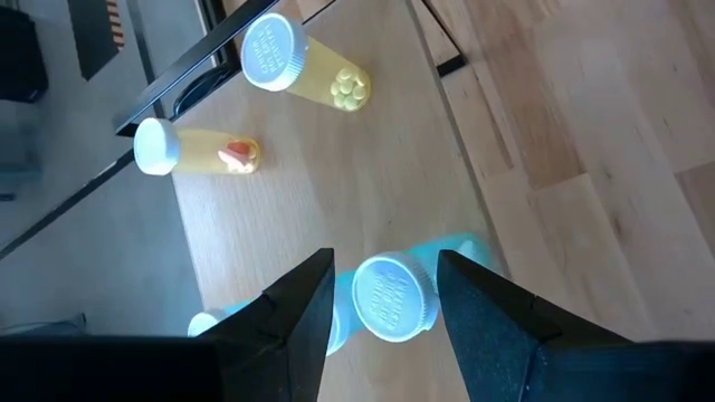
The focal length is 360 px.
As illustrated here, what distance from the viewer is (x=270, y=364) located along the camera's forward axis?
0.157 ft

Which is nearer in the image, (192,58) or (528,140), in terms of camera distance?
(192,58)

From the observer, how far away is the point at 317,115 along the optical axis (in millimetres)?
191

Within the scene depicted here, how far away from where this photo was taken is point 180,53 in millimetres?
1755

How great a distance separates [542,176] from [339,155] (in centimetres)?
17.1

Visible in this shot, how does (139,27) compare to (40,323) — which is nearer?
(139,27)

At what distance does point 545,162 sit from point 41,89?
330.3cm

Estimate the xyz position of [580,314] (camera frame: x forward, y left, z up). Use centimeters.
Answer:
(26.3, -16.1, -8.1)

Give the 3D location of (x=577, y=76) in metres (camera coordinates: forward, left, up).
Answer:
(0.257, -0.156, 0.092)

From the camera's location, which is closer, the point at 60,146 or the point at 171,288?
the point at 171,288

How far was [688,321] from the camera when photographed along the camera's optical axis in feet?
0.763

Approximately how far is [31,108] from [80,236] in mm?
1114

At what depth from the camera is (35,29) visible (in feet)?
8.307

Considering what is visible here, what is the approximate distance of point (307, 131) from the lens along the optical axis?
195mm

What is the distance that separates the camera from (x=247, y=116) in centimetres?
21.6

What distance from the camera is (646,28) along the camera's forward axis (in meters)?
0.237

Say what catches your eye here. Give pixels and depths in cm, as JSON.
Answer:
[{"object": "white-capped pale green bottle", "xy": [393, 296], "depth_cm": 10.1}]

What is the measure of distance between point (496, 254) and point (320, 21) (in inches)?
5.63
